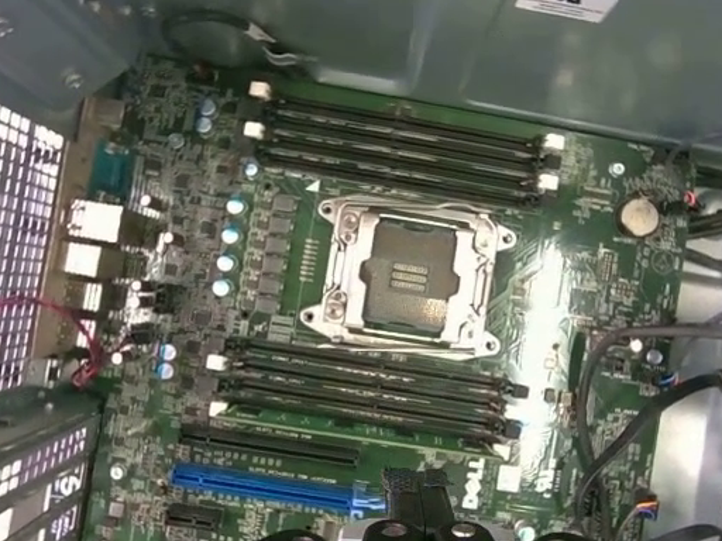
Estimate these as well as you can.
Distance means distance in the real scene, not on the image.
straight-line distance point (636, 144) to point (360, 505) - 23.5cm
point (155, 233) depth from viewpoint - 28.9cm
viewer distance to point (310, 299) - 28.6cm
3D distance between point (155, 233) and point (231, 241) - 4.1cm
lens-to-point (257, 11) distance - 23.2cm
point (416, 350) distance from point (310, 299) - 6.0cm
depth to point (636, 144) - 28.9cm
